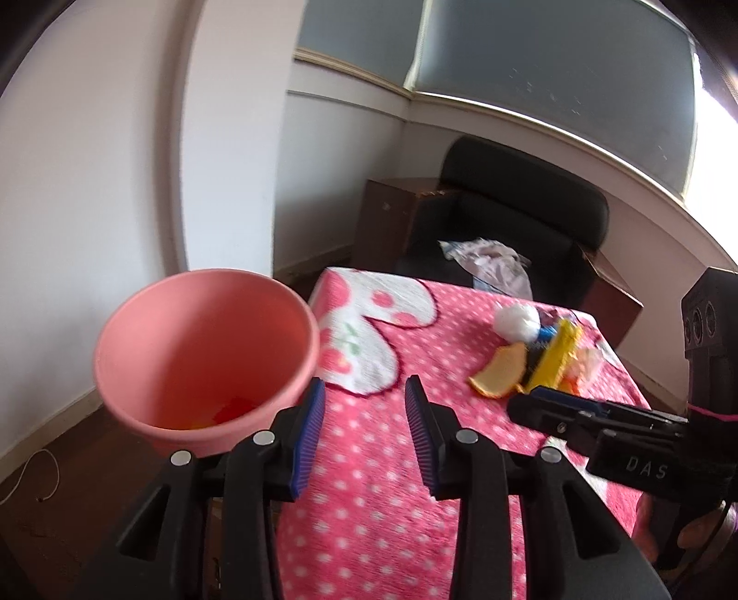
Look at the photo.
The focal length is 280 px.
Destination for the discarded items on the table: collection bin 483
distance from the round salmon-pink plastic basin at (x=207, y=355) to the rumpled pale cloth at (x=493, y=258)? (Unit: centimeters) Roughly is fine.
88 cm.
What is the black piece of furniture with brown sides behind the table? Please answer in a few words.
A black armchair
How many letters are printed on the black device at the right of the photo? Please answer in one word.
Three
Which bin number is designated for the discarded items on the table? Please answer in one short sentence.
The discarded items are designated for collection bin 483.
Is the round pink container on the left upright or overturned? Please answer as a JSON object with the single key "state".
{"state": "upright"}
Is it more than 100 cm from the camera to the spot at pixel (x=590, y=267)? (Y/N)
N.
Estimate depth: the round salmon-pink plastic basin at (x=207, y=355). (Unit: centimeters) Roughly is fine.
34 cm.
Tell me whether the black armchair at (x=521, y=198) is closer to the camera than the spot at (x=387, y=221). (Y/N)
N.
